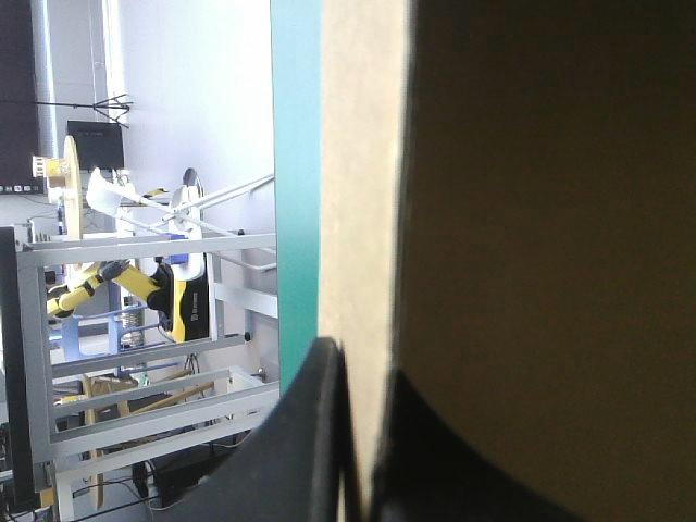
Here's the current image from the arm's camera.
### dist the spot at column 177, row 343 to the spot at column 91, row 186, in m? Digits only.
1.10

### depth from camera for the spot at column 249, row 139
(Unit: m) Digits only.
2.75

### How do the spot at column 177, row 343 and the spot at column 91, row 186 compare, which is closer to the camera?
spot at column 91, row 186

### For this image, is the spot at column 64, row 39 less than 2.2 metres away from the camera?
No

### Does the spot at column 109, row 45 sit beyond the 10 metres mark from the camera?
No

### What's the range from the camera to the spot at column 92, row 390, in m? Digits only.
2.73

